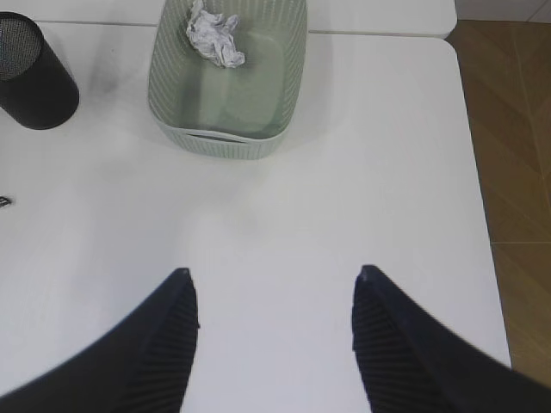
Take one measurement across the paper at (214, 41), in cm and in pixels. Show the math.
Actual size ≈ 5.5 cm
Edge pixels: (207, 59), (224, 18)
Size in pixels = √((224 - 207)² + (59 - 18)²) = 44 px
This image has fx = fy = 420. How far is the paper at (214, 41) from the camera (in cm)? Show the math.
Depth = focal length · actual size / size in pixels = 420 · 5.5 / 44 = 52.5 cm
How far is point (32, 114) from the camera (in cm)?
46.2
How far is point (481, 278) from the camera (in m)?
0.484
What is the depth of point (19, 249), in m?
0.454
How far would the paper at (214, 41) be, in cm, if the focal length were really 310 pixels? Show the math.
Depth = focal length · actual size / size in pixels = 310 · 5.5 / 44 = 38.8 cm
